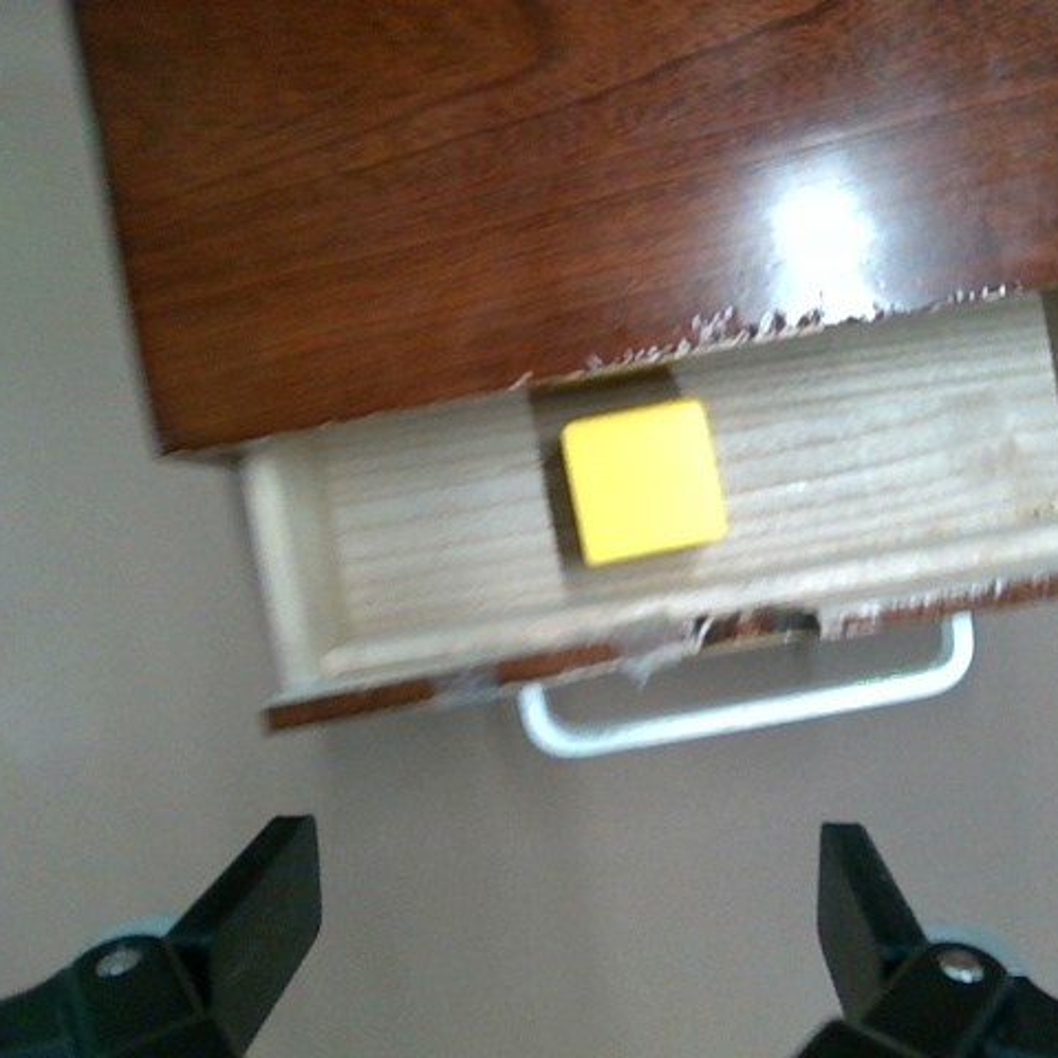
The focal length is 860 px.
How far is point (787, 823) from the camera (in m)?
0.462
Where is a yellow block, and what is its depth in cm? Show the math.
Location: (640, 463)
Endpoints: (571, 495), (716, 466)
Apparent span = sqrt((716 - 571)**2 + (495 - 466)**2) = 148 px
Real span ~ 5.0 cm
Depth = focal length * real span / apparent span = 860 * 5.0 / 148 = 29.1 cm
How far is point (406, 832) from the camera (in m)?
0.464
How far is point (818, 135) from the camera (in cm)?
25.1
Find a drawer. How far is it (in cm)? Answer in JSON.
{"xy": [992, 450], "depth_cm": 33.8}
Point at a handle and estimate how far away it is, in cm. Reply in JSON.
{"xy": [563, 739], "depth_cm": 31.1}
